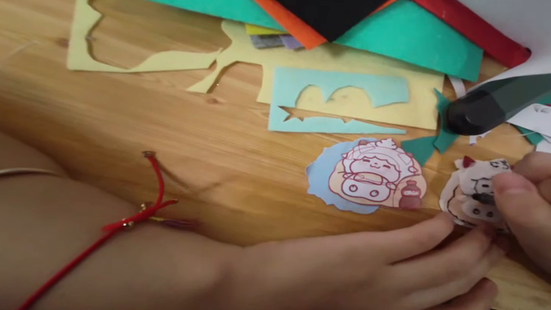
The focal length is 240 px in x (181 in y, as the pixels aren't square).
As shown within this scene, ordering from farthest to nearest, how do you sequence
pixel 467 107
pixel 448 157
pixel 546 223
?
pixel 448 157, pixel 467 107, pixel 546 223

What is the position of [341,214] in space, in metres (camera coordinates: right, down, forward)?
(0.037, 0.045, 0.134)

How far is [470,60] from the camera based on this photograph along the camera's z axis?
11.2 cm

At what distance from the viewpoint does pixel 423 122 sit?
123mm

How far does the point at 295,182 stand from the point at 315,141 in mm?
32

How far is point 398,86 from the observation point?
12.4 cm

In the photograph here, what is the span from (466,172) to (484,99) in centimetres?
5.9

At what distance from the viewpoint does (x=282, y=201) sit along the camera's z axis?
13.8 cm

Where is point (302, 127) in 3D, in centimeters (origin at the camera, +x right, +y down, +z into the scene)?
(1.5, -2.1, 13.2)

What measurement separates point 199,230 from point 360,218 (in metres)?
0.084

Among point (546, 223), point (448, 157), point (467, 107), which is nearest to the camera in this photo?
point (546, 223)

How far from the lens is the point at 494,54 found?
0.110 m

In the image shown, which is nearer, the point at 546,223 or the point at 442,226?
the point at 546,223

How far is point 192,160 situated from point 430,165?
135 millimetres

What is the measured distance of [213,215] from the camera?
143 mm

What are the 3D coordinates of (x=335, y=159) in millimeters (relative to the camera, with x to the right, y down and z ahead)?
(34, 4, 133)

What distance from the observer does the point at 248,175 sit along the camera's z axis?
0.458 ft

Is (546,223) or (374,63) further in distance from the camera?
(374,63)

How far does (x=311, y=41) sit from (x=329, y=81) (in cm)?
3.2

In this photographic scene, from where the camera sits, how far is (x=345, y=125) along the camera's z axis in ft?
0.426

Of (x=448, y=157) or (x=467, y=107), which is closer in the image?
(x=467, y=107)

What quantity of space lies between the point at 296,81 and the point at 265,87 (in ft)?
0.058

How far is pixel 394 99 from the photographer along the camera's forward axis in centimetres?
12.4
